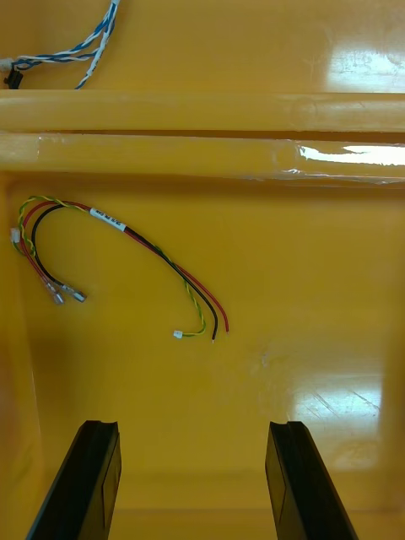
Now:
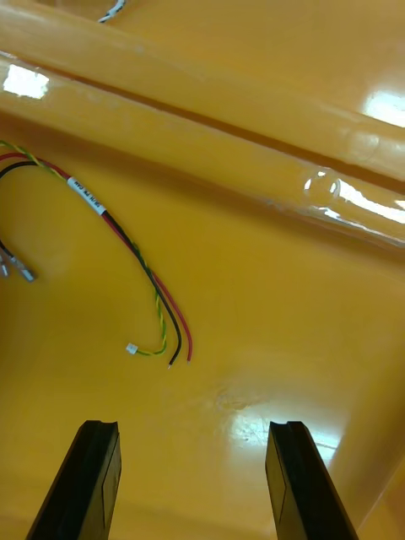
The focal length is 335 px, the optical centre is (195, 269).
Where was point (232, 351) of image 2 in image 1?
[262, 313]
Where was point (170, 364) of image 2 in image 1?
[212, 338]
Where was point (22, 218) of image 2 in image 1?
[62, 251]
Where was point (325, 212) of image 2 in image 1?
[293, 172]
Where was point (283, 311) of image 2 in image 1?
[294, 267]
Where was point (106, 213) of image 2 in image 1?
[127, 228]
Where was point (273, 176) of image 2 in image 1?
[246, 157]
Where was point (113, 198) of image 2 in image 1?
[129, 215]
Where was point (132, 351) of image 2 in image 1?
[179, 336]
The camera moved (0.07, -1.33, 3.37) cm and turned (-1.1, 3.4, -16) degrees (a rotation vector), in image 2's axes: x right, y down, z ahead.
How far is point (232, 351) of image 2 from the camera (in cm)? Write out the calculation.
In image 1: (262, 313)
Lens distortion: small
Corrected for the turn = (262, 313) rotated by (1.1, -3.4, 16) degrees = (228, 320)
Shift in y = 320 − 351 = -31 px
Pixels from centre = 320 − 269 = 51 px
Depth = (focal length × move down − pixels from centre × move ahead) ÷ shift = (335 × (-1.33) − 51 × 3.37) ÷ (-31) = (-445.55 − 171.87) ÷ (-31) = -617.42 ÷ (-31) = 19.9 cm
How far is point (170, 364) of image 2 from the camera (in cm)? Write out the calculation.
In image 1: (212, 338)
Lens distortion: small
Corrected for the turn = (212, 338) rotated by (1.1, -3.4, 16) degrees = (174, 331)
Shift in y = 331 − 364 = -33 px
Pixels from centre = 331 − 269 = 62 px
Depth = (focal length × move down − pixels from centre × move ahead) ÷ shift = (335 × (-1.33) − 62 × 3.37) ÷ (-33) = (-445.55 − 208.94) ÷ (-33) = -654.49 ÷ (-33) = 19.8 cm
